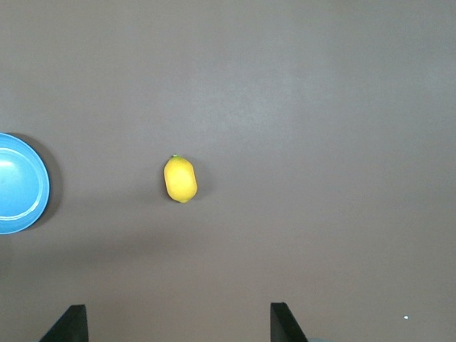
Is the gripper more to the left than the lemon near (179, 172) is? Yes or no?
No

Estimate depth: the lemon near (179, 172). Give it in metres.
0.570 metres

In the camera on the hand, the lemon near (179, 172) is how much up or down from the gripper center line? Give it in metres.
Up: 0.052 metres

